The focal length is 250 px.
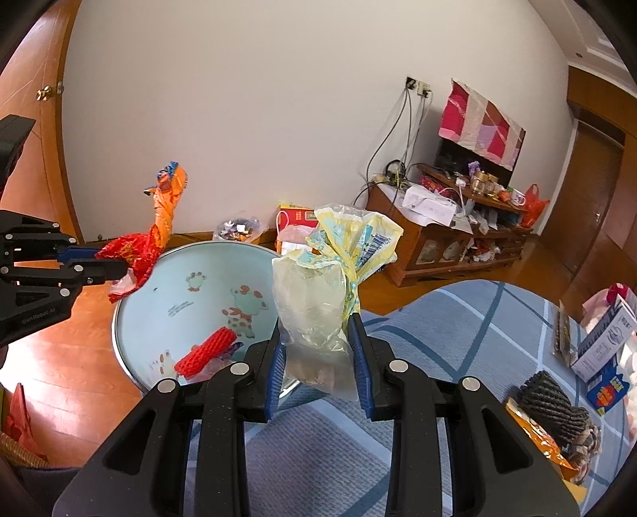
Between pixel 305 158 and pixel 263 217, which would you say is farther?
pixel 263 217

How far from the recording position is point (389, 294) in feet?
3.93

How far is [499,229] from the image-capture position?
129.7cm

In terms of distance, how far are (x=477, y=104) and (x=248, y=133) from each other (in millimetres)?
1299

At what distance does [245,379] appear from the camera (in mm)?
72

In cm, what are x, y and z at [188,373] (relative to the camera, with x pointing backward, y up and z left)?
(-28.9, -16.0, 18.0)

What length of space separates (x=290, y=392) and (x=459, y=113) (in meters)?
1.48

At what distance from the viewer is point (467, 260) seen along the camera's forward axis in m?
1.36

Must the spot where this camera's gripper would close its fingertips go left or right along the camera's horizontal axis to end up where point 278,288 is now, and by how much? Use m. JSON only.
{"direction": "left", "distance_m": 0.019}

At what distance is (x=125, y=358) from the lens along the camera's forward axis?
15.4 centimetres

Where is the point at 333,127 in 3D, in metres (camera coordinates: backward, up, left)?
(-1.115, 0.680, -0.090)

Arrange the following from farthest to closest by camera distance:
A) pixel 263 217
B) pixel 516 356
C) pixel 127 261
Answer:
pixel 263 217
pixel 516 356
pixel 127 261

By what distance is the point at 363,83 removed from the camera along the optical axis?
999 mm

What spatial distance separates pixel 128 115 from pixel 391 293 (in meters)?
1.58

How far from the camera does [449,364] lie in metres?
0.19

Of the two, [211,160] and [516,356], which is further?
[211,160]

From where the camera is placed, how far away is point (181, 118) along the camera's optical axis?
0.87m

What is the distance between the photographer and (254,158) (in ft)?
3.64

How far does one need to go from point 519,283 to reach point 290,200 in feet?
6.24

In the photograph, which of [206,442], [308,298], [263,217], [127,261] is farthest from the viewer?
[263,217]

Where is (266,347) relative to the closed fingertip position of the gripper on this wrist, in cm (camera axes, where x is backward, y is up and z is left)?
(3.7, 0.2, 2.1)

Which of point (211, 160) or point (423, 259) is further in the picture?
point (423, 259)

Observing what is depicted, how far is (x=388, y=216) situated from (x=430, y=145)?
24.06 inches

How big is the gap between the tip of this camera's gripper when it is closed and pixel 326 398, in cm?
7.0

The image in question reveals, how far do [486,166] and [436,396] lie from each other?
5.954 feet

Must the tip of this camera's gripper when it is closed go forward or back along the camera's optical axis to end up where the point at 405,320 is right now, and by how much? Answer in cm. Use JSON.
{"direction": "forward", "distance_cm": 10.3}

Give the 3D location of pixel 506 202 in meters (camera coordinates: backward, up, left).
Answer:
(-1.180, 0.370, -1.211)
